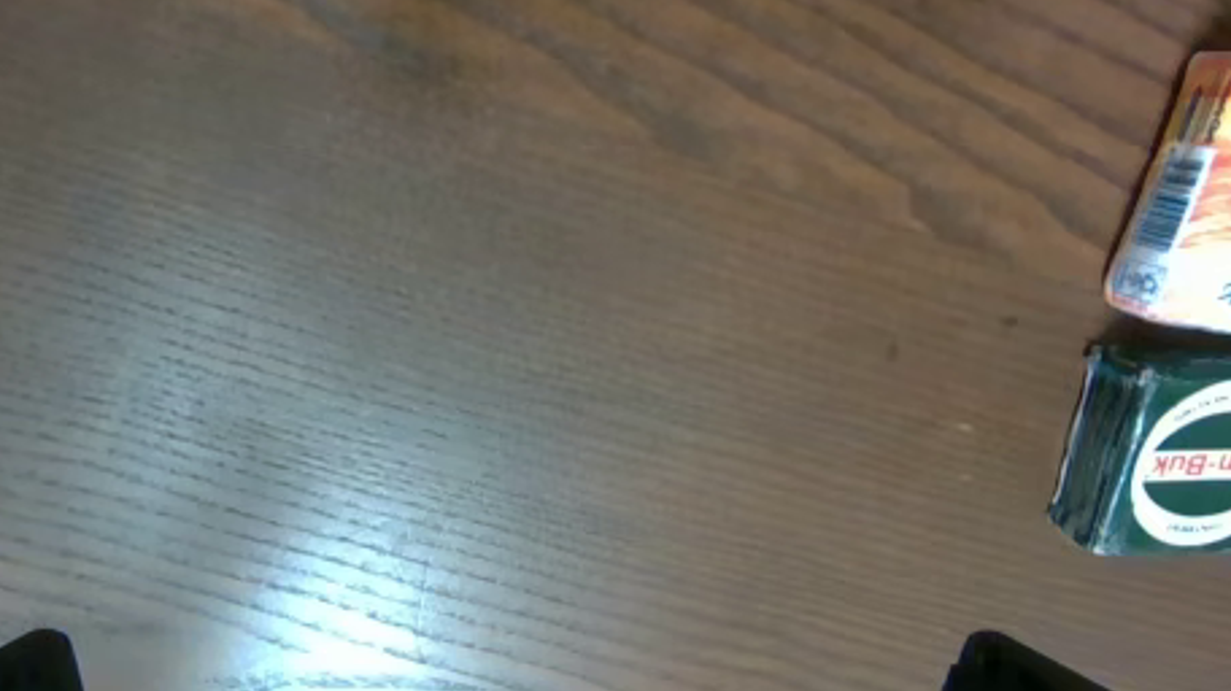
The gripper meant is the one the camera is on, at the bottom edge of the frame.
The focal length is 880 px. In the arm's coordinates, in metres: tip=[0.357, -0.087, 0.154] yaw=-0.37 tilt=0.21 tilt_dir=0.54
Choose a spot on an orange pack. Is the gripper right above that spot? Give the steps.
Orange pack: at (1229, 255)
Spot straight below the gripper: (429, 327)
Gap right in the image ~ 0.219 m
Gap up in the image ~ 0.024 m
Image right, in the arm's axes = (cos(yaw), sin(yaw)) = (cos(-0.37), sin(-0.37)) = (0.932, -0.362)
Image up, in the arm's axes = (-sin(yaw), cos(yaw)) = (0.362, 0.932)
Move = gap right * image right + gap up * image up = 0.219 * (0.932, -0.362) + 0.024 * (0.362, 0.932) = (0.213, -0.057) m
Target = tip + move = (0.357, -0.087) + (0.213, -0.057) = (0.570, -0.144) m
Distance to move = sqrt(0.213**2 + (-0.057)**2) = 0.220 m
Lined up (within 0.02 m)? 0.220 >= 0.02, so no
